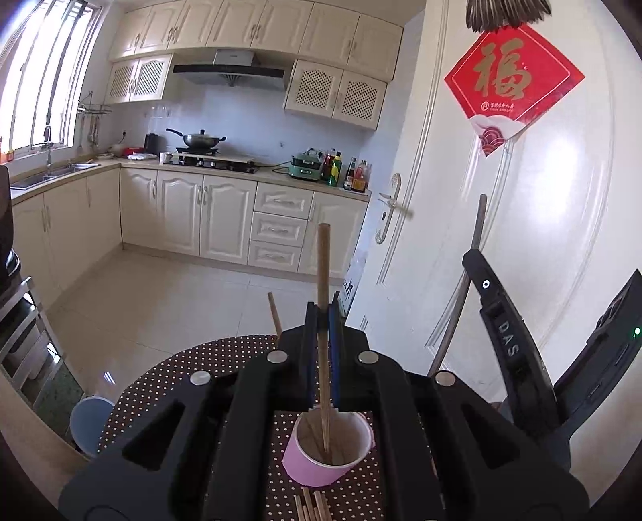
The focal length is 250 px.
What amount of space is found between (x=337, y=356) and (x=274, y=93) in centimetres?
223.0

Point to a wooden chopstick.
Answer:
(323,281)

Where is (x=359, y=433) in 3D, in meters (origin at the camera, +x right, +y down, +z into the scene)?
(0.037, 0.188, 0.200)

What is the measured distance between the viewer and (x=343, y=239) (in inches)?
72.21

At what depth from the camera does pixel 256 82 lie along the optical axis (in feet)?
5.096

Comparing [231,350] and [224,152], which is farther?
[224,152]

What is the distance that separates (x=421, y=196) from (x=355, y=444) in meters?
0.620

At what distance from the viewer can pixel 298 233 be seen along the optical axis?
70.14 inches

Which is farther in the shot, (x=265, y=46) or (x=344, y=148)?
(x=344, y=148)

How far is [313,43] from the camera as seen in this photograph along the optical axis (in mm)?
1359

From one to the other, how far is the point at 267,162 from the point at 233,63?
93.6cm

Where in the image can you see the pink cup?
[321,465]

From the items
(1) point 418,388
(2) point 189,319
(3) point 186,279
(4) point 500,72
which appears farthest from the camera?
(3) point 186,279

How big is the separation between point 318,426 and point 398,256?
1.985ft

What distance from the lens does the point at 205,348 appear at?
0.361m

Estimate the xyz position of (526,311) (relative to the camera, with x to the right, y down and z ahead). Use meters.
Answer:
(0.352, 0.110, 0.316)

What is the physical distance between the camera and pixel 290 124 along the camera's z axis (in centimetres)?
194.0

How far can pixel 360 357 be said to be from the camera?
0.257 ft

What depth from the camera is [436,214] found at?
585 millimetres
